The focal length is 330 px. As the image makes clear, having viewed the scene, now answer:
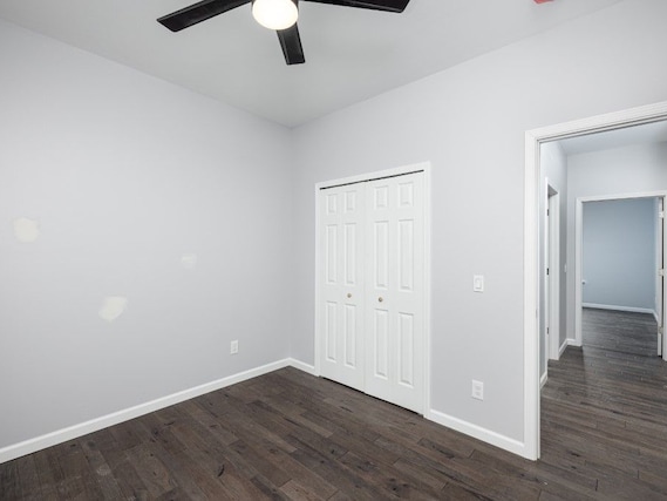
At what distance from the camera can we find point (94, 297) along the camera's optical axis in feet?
7.88

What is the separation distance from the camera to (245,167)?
11.2 ft

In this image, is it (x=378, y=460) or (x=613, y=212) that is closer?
(x=378, y=460)

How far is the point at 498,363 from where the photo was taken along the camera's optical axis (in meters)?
2.35

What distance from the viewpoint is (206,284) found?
310 cm

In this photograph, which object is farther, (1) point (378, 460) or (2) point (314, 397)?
(2) point (314, 397)

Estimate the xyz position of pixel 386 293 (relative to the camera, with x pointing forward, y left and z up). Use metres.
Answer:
(3.01, -0.48, -0.40)

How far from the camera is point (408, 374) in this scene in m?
2.84

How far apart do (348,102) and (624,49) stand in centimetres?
201

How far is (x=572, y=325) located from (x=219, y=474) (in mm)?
5006

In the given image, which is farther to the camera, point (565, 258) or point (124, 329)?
point (565, 258)

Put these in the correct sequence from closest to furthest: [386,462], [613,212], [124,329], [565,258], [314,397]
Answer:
[386,462] → [124,329] → [314,397] → [565,258] → [613,212]

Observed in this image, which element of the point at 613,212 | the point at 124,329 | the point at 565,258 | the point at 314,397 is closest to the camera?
the point at 124,329

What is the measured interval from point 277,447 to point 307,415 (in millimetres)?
476

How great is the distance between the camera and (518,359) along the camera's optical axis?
226 cm

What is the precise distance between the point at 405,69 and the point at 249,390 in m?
3.18

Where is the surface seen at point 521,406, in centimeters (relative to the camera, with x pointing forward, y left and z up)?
(225, -126, -105)

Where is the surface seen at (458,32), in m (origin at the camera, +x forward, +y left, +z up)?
(2.17, -0.82, 1.43)

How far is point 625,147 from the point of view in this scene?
4551mm

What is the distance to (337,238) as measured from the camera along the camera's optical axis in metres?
3.43

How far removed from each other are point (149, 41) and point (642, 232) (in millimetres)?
9501

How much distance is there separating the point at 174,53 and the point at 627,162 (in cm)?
559

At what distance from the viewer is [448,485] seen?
1.92m
